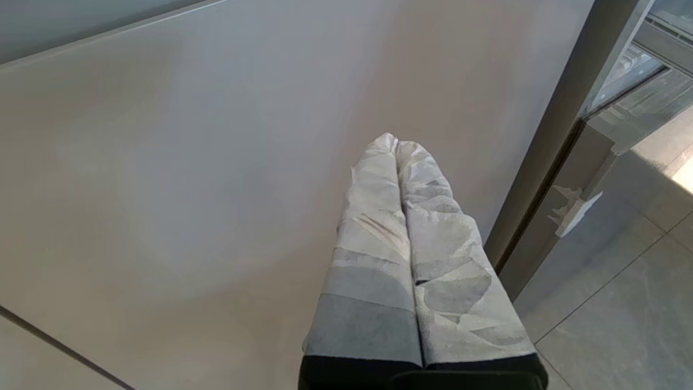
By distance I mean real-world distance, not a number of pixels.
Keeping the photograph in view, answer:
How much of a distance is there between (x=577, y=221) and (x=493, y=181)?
164mm

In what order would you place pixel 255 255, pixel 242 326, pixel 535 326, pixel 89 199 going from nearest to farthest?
pixel 89 199 < pixel 255 255 < pixel 242 326 < pixel 535 326

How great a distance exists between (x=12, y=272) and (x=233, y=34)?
0.16 metres

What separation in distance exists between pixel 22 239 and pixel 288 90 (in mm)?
153

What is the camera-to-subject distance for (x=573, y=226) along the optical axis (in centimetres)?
65.5

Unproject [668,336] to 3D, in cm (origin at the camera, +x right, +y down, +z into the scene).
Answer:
(82.2, 36.2, 113.6)

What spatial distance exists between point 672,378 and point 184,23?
1.34 meters

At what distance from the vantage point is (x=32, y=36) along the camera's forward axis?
0.17 meters

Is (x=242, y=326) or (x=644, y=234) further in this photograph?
(x=644, y=234)

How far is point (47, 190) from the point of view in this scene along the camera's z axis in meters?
0.21

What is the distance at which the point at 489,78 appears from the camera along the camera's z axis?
381mm

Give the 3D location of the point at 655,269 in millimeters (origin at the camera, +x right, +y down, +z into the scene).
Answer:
(861, 209, 1236)

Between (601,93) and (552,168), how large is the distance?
124mm

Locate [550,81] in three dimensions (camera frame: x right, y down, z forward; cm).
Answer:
(21.3, -11.9, 46.3)

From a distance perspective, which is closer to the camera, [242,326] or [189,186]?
[189,186]

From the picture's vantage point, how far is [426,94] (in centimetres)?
34.4

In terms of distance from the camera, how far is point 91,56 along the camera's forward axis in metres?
0.18

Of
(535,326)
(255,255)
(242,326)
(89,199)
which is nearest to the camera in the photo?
(89,199)

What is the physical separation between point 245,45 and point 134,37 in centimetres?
5.2

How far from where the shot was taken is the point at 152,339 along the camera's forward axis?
345 mm

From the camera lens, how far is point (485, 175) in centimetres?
54.2

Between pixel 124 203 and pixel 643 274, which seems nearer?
pixel 124 203

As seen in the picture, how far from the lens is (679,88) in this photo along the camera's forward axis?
567 millimetres
